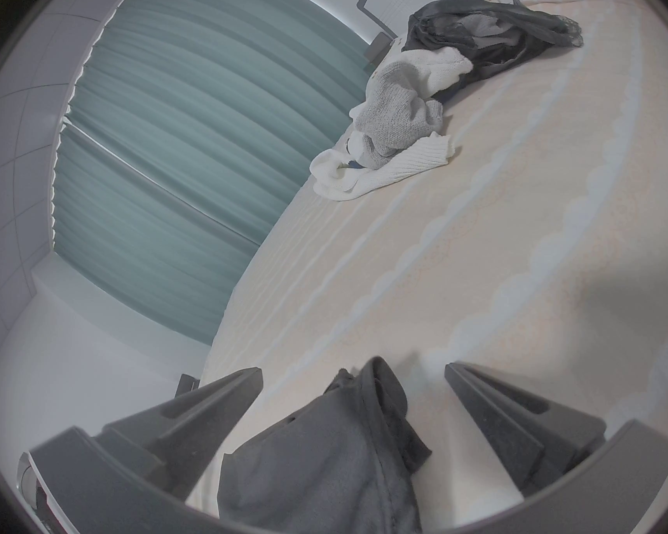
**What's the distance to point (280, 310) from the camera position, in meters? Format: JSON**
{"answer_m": 0.333}

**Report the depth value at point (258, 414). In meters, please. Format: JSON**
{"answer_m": 0.222}

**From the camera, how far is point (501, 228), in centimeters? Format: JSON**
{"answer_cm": 9.4}

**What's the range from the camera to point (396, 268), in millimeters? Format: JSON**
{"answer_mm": 156}

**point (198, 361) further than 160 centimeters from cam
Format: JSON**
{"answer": true}

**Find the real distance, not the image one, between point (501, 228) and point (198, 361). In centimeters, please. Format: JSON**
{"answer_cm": 282.7}

